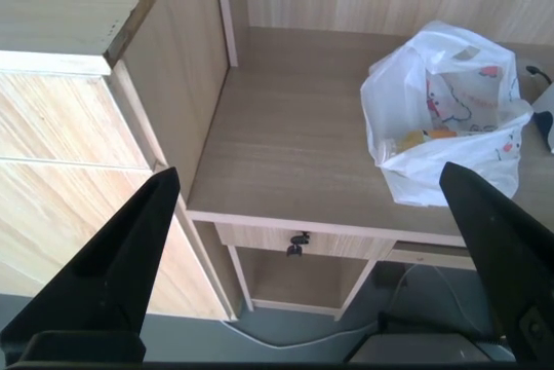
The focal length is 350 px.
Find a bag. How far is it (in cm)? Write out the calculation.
Pixel: (442, 86)
Edges: (366, 124), (524, 101)
Span in pixels = √((524 − 366)² + (124 − 101)²) = 160 px
Actual span ≈ 24.8 cm
Depth = focal length × actual span ÷ span in pixels = 350 × 24.8 ÷ 160 = 54.2 cm
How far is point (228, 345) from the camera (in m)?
1.016
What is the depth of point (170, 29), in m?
0.375
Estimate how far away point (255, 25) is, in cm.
72.7
